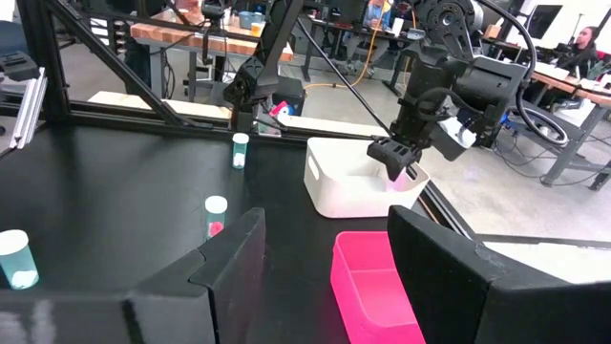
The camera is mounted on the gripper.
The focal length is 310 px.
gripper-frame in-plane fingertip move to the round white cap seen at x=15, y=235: 29.1 cm to the left, 10.9 cm down
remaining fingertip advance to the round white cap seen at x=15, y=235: 16.2 cm
